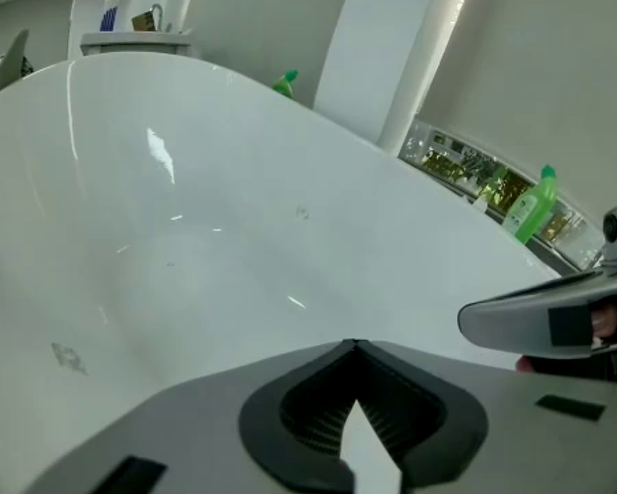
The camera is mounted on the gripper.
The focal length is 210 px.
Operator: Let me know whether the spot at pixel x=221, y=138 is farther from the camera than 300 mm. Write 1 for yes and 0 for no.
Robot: 1
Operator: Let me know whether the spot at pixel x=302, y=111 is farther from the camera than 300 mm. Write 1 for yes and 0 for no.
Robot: 1
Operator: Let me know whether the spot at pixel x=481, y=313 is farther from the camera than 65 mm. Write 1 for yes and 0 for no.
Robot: 1
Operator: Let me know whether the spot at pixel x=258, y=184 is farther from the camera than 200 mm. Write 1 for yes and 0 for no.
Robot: 1
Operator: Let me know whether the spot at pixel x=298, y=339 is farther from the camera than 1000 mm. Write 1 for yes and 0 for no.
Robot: 0
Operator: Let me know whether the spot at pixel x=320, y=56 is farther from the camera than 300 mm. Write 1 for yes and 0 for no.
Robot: 1
